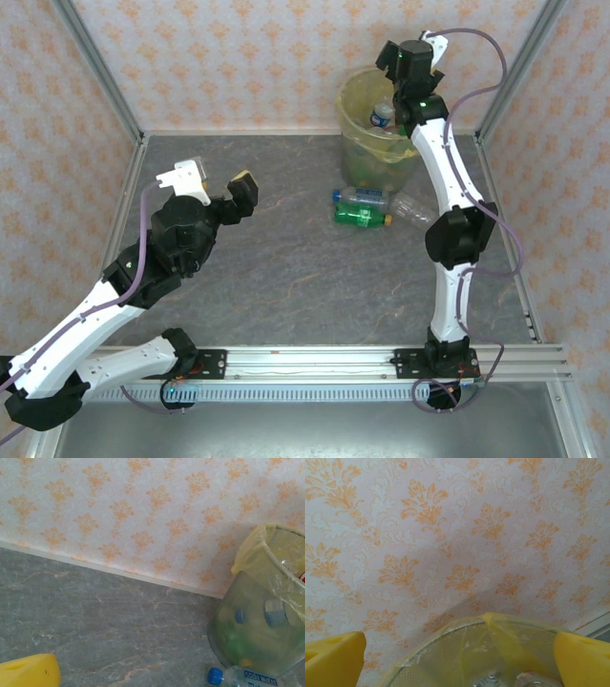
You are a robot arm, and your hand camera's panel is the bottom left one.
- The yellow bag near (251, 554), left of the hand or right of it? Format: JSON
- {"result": "right"}
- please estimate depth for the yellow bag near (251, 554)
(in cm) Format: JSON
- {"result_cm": 49.0}
